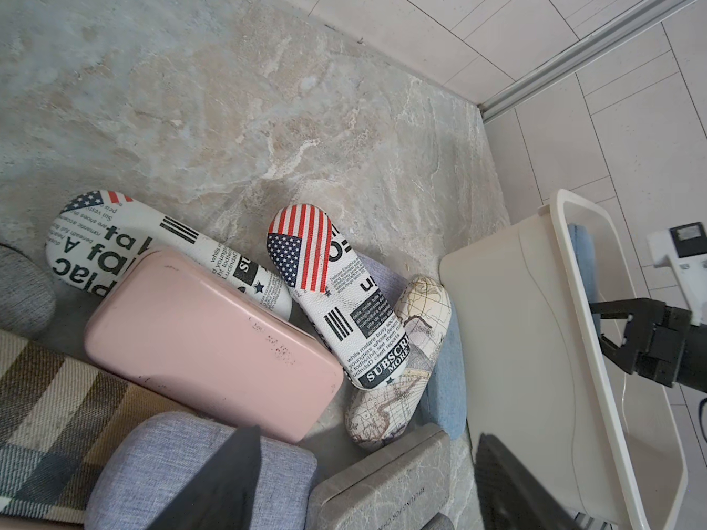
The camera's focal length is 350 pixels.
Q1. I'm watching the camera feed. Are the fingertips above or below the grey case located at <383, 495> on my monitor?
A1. The fingertips appear above the grey case located at <383, 495> in the frame.

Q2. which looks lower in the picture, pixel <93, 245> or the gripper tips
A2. In the picture, the gripper tips appear lower than pixel <93, 245>.

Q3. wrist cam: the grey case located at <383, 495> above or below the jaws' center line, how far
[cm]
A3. Nudge it 19.0 cm down.

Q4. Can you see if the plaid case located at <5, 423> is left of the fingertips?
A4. Yep.

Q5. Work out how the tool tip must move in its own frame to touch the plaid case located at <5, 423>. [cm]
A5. Go 15.5 cm left, 4.5 cm down and 3.7 cm forward.

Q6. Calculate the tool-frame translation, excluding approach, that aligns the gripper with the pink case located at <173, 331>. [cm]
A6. Aligning the claw with the pink case located at <173, 331> in the end effector's frame takes 11.6 cm left and 5.1 cm down.

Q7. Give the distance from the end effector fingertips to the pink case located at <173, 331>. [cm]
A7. Something like 16.0 cm.

